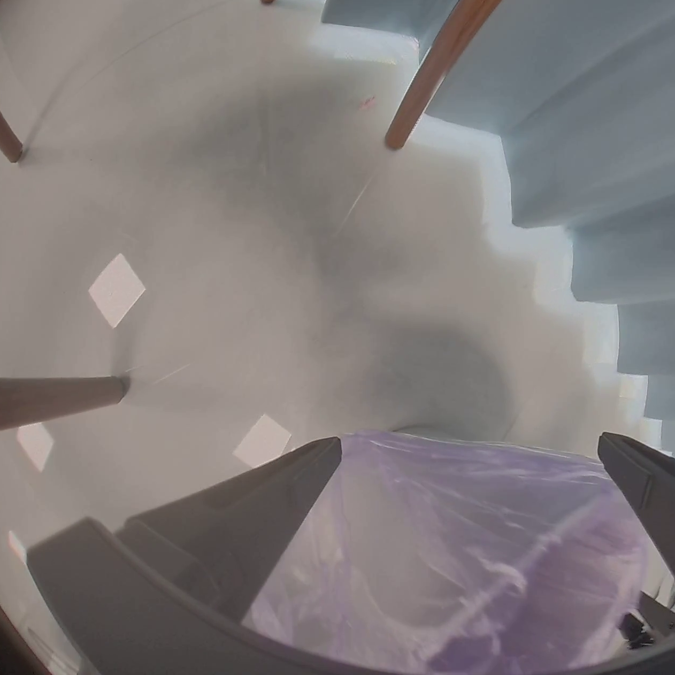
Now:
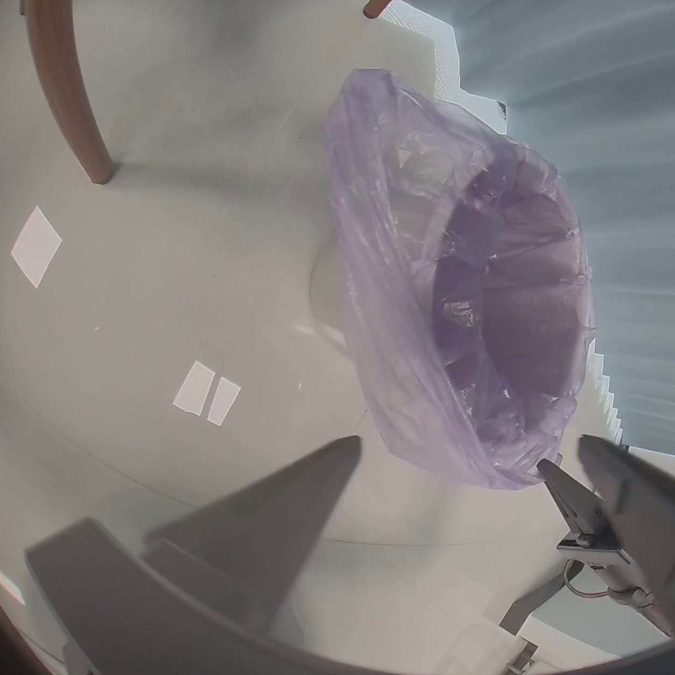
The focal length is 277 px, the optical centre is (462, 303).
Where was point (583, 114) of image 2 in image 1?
[670, 259]
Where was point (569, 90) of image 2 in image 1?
[650, 221]
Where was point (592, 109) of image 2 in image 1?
out of view
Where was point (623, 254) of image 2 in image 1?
out of view
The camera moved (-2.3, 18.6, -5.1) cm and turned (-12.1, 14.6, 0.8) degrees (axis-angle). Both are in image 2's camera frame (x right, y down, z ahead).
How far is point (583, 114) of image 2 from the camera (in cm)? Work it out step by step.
In image 1: (670, 259)
Lens distortion: too large to triangulate
Depth by eye ≈ 37.6 cm
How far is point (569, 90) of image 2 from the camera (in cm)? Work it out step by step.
In image 1: (650, 221)
Lens distortion: too large to triangulate
Depth by eye ≈ 38.5 cm
